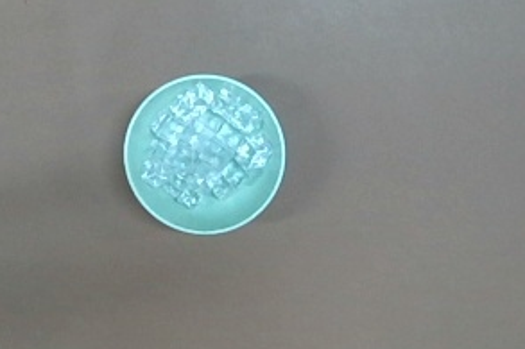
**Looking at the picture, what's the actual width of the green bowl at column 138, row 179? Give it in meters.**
Side to side, the width of the green bowl at column 138, row 179 is about 0.137 m.

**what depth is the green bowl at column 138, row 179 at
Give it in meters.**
The camera is separated from the green bowl at column 138, row 179 by 0.592 m.

